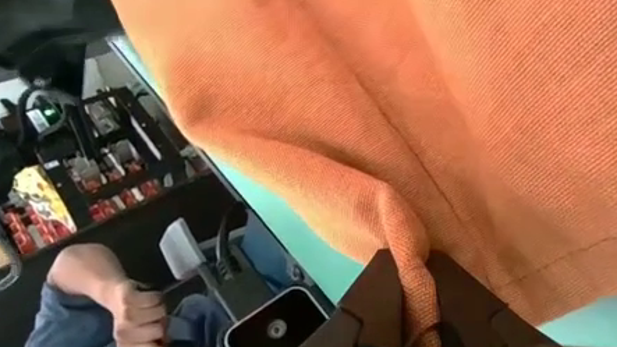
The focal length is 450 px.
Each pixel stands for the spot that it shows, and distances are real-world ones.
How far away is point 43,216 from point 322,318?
101.86 inches

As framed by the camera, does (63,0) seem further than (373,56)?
Yes

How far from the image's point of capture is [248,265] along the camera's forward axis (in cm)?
23.4

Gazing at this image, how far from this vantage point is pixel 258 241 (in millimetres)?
247

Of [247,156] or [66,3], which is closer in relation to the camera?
[247,156]

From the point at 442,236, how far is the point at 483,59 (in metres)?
0.042

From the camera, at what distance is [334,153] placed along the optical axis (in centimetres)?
12.0

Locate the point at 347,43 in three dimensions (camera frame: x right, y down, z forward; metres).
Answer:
(0.011, -0.035, 0.124)

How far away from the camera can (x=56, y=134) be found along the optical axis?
1.881 ft

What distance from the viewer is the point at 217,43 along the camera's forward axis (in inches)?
5.32

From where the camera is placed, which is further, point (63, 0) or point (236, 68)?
point (63, 0)

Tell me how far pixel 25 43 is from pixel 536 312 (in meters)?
0.254

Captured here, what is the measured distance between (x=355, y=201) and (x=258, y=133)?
38 mm

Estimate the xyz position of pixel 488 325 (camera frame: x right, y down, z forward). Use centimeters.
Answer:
(2.7, 2.3, 6.4)

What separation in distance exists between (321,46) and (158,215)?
6.874 feet

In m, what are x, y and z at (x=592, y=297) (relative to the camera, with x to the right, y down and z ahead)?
(0.064, 0.028, 0.093)

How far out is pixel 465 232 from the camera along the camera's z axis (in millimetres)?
107

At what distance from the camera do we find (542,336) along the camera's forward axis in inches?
2.33

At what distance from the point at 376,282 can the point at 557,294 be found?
0.160ft

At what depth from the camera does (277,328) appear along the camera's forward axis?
0.662 feet

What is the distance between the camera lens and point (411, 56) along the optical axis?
0.112 m
